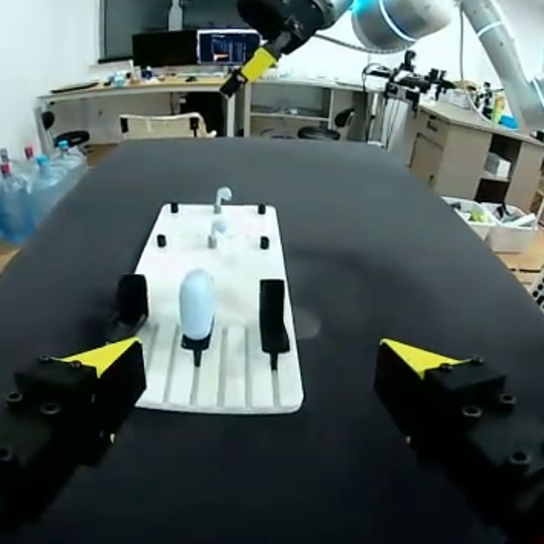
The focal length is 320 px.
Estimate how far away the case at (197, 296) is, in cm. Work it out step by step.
Real size ≈ 5.5 cm
Endpoints: (197, 268), (197, 342)
Size in the image = 342 − 268 = 74 px
Depth = focal length × real size / size in the image = 320 × 5.5 / 74 = 23.8 cm
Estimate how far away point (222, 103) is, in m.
2.398
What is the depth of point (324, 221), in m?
0.447
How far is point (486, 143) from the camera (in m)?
1.606
